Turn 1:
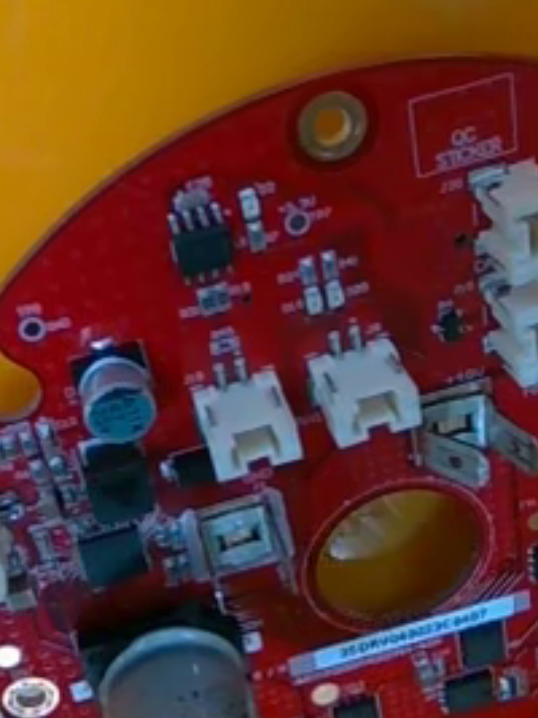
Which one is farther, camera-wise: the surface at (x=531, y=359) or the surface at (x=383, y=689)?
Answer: surface at (x=383, y=689)
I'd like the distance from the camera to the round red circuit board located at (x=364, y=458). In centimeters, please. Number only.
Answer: 10.8
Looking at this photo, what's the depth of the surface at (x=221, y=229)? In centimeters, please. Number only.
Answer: 9.0
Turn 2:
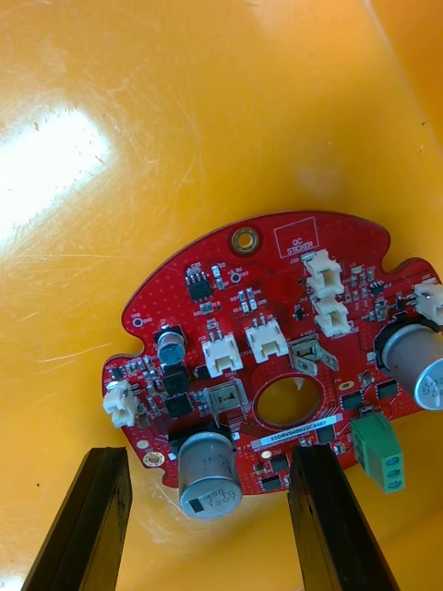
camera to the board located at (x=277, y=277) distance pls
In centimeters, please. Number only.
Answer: 8.4
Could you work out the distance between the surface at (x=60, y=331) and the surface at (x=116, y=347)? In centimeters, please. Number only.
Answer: 1.6
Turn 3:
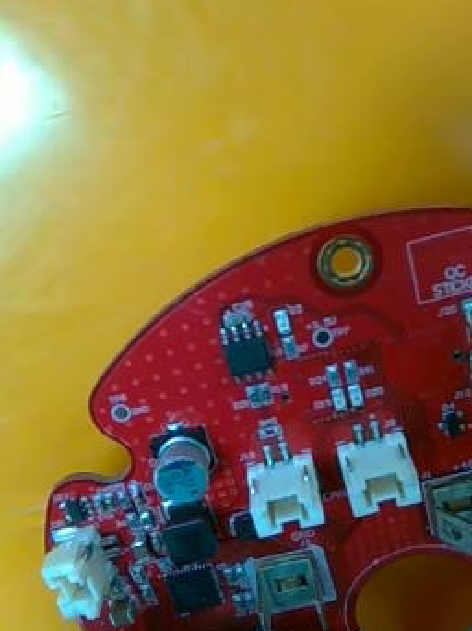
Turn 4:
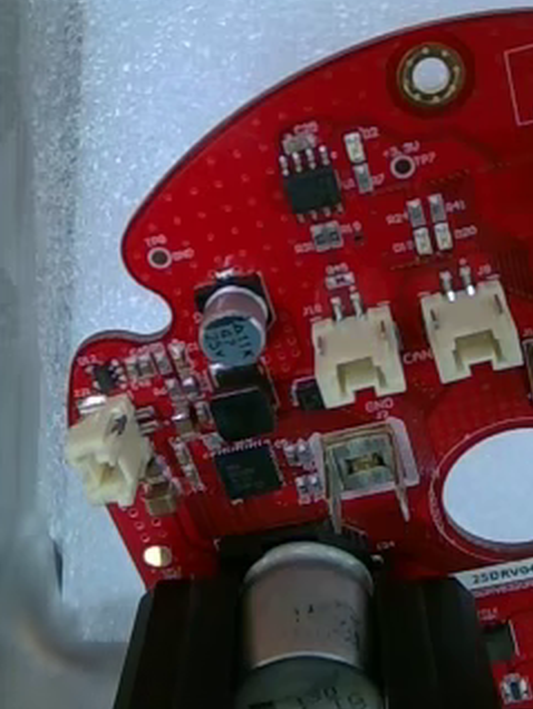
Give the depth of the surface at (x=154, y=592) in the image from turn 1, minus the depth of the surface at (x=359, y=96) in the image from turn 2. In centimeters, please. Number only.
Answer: 2.2
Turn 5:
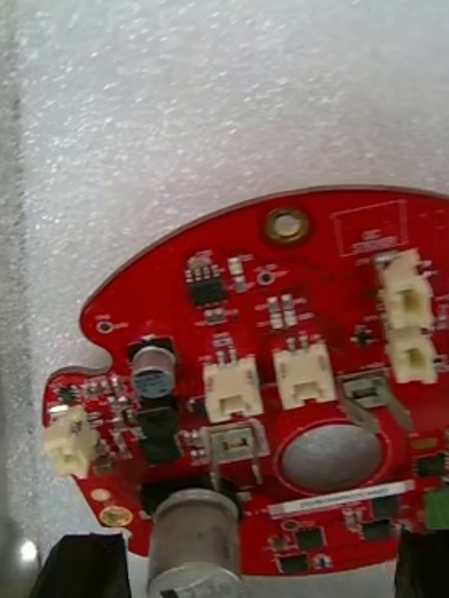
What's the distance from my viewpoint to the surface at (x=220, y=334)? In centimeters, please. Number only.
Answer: 9.5
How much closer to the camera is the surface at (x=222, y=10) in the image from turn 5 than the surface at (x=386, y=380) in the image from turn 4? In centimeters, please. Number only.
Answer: 2.0
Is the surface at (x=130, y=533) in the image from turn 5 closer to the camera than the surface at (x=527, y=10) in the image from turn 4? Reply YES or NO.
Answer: NO.
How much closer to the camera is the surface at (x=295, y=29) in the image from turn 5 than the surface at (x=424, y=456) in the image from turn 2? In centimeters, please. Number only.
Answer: 3.1
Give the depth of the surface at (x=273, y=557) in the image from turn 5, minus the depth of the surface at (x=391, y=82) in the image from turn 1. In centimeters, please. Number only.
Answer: 4.2
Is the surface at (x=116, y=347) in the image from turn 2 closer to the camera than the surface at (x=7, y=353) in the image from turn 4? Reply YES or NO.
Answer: YES.
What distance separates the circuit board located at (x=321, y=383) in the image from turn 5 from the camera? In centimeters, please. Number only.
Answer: 9.6
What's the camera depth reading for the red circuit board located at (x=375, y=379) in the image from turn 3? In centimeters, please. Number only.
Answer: 8.9
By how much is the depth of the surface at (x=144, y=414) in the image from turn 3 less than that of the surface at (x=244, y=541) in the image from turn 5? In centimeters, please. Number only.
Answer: 3.5
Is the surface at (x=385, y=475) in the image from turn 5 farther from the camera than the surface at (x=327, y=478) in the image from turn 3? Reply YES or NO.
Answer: YES.
